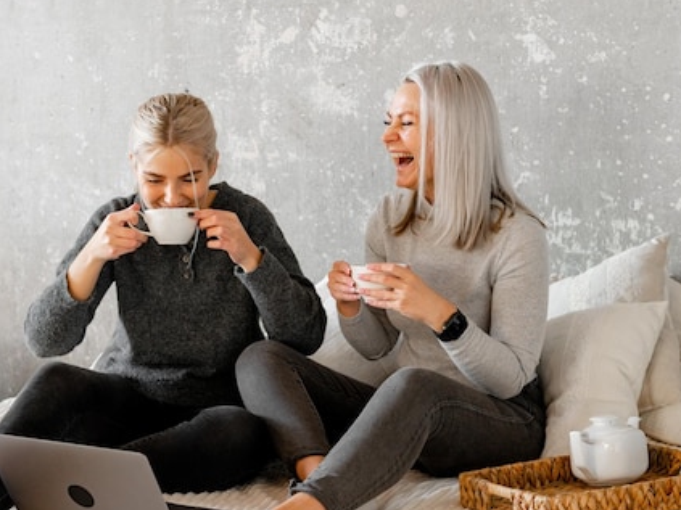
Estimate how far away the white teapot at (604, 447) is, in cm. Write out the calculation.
Edges: (569, 450), (648, 450)
Actual span ≈ 11.9 cm
Apparent span = 648 − 569 = 79 px
Focal length ≈ 1330 px
Depth = focal length × actual span ÷ apparent span = 1330 × 11.9 ÷ 79 = 200.3 cm
